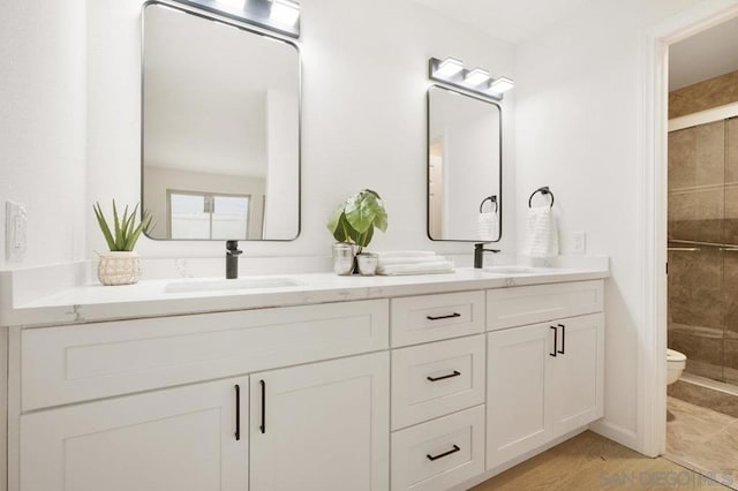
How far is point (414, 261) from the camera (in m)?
1.685
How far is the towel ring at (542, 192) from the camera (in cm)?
227.9
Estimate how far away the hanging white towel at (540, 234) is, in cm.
216.6
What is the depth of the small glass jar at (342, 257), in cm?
164.1
